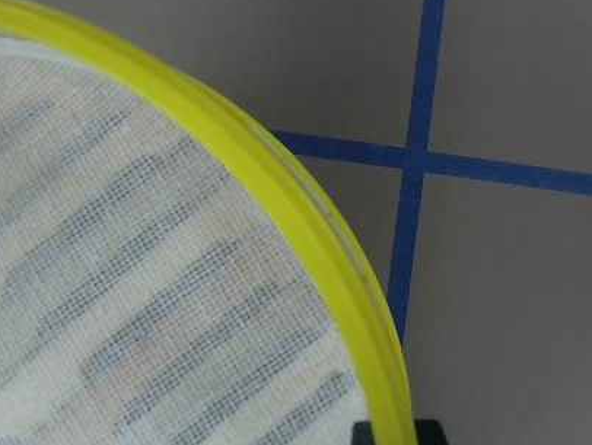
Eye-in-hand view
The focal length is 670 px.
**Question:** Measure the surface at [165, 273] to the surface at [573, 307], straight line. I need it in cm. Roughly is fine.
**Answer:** 21 cm.

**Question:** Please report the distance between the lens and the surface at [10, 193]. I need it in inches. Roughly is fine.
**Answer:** 6 in.

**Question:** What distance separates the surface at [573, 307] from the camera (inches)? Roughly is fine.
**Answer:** 12 in.

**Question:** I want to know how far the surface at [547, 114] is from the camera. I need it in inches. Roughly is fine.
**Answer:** 12 in.

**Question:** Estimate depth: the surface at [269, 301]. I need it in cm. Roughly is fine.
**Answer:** 15 cm.

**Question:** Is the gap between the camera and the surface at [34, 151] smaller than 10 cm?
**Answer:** No.

